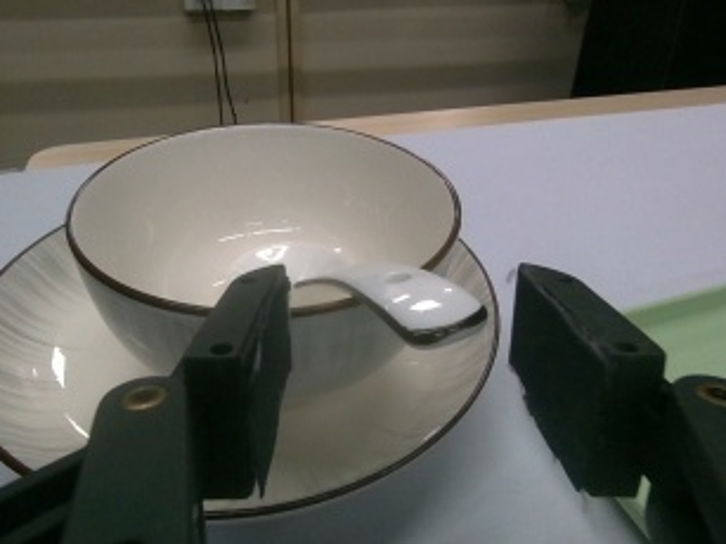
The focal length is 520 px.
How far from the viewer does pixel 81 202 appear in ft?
0.491

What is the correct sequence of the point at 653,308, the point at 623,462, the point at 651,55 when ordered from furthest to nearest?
the point at 651,55, the point at 653,308, the point at 623,462

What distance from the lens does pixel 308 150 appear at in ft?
0.662

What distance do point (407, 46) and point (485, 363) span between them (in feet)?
4.838

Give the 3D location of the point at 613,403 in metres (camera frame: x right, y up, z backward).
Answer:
(0.034, -0.018, -0.071)

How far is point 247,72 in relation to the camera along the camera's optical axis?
1339 mm

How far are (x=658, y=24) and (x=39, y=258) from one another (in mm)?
1515

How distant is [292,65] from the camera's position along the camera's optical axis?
4.575 ft

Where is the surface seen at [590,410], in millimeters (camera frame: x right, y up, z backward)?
(32, -20, -74)

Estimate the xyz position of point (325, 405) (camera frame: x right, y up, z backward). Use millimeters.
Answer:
(-13, -46, -177)

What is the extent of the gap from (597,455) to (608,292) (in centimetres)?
19.4

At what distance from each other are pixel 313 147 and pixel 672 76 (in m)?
1.513

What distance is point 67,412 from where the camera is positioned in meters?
0.163

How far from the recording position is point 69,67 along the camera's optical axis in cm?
118.6

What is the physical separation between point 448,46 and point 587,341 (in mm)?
1600

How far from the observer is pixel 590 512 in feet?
0.513

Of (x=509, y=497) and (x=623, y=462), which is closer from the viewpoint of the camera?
(x=623, y=462)

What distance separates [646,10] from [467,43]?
1.541ft

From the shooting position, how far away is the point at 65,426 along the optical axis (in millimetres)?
156

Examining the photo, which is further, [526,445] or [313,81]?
[313,81]

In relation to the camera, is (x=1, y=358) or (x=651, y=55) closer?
(x=1, y=358)

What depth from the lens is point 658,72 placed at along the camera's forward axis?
135.4 centimetres

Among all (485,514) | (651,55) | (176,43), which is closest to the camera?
(485,514)
